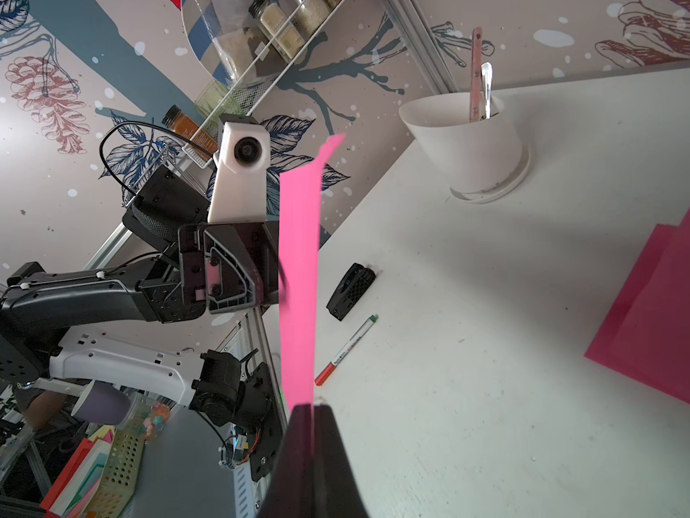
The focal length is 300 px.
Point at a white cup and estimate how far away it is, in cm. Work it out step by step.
Pixel: (477, 151)
Edges: (441, 94), (508, 190)
Apparent size = sqrt((508 - 441)^2 + (190 - 94)^2) = 117 px
Actual size ≈ 17.3 cm
Depth = focal length * actual size / apparent size = 300 * 17.3 / 117 = 44.4 cm
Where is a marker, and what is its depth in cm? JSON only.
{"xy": [368, 323], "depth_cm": 49.0}
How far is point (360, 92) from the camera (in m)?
0.74
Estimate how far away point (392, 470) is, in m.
0.34
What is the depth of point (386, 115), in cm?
77.9
